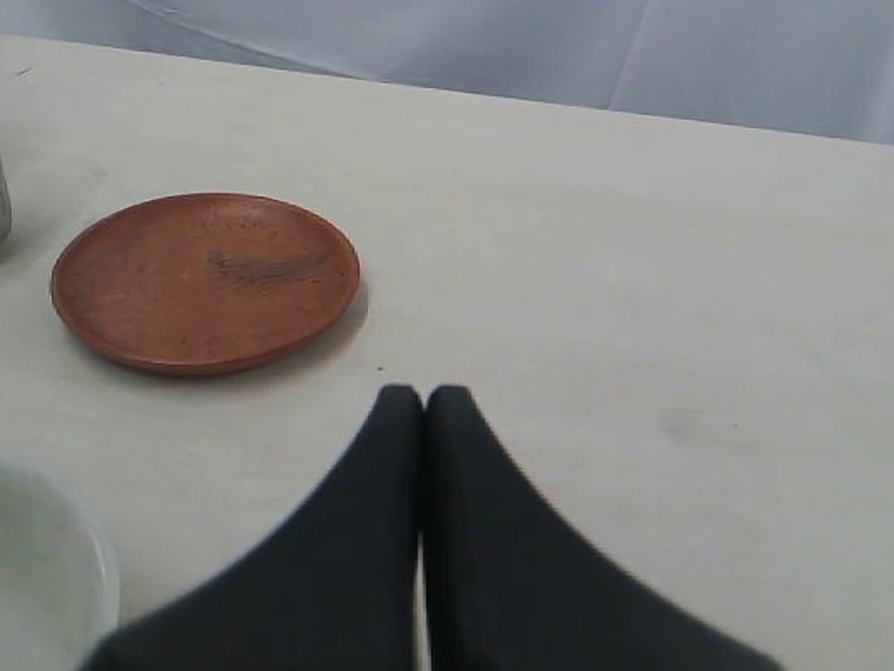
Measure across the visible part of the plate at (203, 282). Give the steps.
Real size ≈ 15.2 cm
Opposite edges: (50, 284), (360, 284)
Apparent size = 360 - 50 = 310 px
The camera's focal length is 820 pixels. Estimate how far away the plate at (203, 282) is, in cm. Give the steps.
Depth = focal length * real size / apparent size = 820 * 15.2 / 310 = 40.2 cm
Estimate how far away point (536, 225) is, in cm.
51.4
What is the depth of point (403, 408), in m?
0.107
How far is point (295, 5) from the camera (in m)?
0.741
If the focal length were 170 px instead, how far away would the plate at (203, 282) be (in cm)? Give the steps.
Depth = focal length * real size / apparent size = 170 * 15.2 / 310 = 8.3 cm
